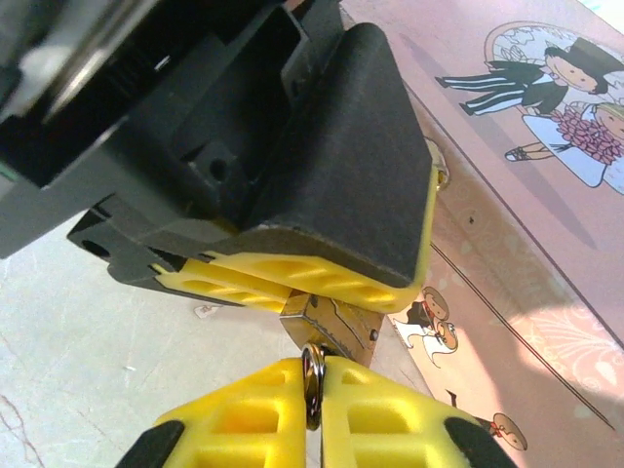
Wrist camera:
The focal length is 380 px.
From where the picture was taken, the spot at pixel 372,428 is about 7.2 cm away.
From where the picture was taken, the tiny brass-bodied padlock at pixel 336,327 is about 8.9 cm away.
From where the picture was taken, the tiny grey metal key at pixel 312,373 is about 7.9 cm away.
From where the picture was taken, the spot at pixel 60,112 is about 4.5 cm away.
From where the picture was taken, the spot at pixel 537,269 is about 10.6 cm away.
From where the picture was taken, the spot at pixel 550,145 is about 13.8 cm away.
